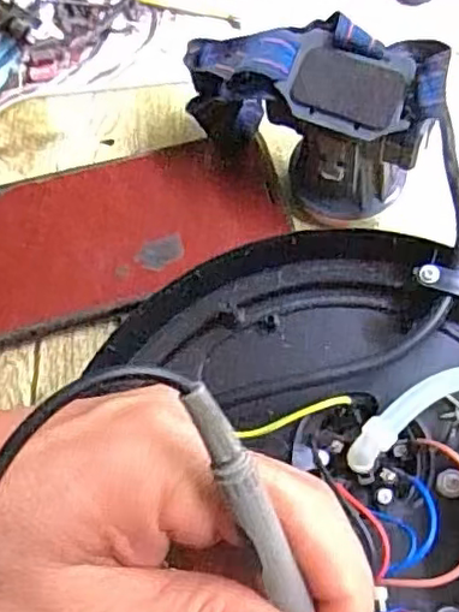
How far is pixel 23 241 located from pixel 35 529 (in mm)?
207

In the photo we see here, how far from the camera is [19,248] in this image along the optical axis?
1.157 ft

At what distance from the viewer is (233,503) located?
162mm

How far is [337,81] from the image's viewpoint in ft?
0.966

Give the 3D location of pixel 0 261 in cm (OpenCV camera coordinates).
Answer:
(-10.6, -2.1, 35.2)

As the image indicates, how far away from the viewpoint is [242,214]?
0.353 meters

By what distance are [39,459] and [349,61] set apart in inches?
8.07

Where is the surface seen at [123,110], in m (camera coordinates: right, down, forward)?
(-0.056, -0.107, 0.401)

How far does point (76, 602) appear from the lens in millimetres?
172

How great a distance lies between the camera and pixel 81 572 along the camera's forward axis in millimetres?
175

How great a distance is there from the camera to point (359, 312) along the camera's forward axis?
0.296m

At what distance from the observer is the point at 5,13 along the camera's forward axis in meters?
0.996

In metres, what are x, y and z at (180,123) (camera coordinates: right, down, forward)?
(-0.024, -0.097, 0.389)

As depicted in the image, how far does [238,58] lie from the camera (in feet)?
1.021
